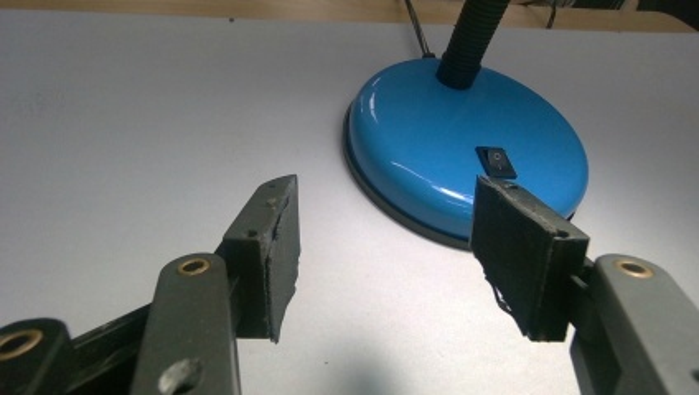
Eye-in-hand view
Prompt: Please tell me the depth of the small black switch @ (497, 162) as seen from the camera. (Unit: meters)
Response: 0.180 m.

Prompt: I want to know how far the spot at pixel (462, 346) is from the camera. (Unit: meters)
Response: It's roughly 0.145 m from the lens.

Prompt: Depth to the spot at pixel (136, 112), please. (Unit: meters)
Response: I'd say 0.202 m.

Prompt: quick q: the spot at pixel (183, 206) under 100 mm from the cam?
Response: No.

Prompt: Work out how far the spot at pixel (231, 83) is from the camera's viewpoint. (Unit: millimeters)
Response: About 231 mm.

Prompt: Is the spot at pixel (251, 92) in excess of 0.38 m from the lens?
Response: No.

